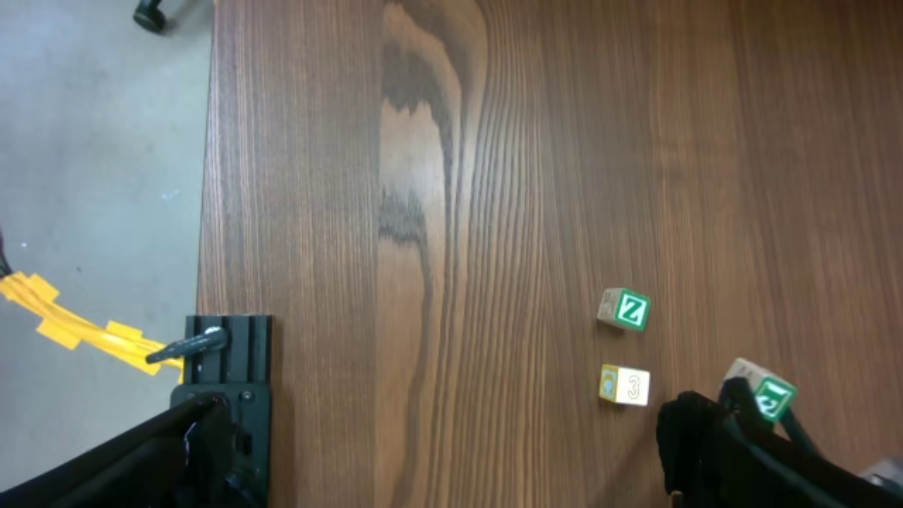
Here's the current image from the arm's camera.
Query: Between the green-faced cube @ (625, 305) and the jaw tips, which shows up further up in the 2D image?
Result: In the 2D image, the green-faced cube @ (625, 305) appears further up.
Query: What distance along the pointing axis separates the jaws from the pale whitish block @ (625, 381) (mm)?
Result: 234 millimetres or so.
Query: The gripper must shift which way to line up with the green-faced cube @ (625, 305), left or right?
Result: Should be right.
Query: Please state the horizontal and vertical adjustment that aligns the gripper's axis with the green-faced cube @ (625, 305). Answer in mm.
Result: Go 151 millimetres right and 143 millimetres down.
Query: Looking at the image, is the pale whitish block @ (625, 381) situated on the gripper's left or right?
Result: I'd say right.
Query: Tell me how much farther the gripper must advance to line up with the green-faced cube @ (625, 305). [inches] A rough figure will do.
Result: About 11 inches.
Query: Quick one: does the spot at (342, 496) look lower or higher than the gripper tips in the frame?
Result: The spot at (342, 496) is lower in the frame.
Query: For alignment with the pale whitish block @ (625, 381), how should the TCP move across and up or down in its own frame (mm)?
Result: Go 149 millimetres right and 198 millimetres down.
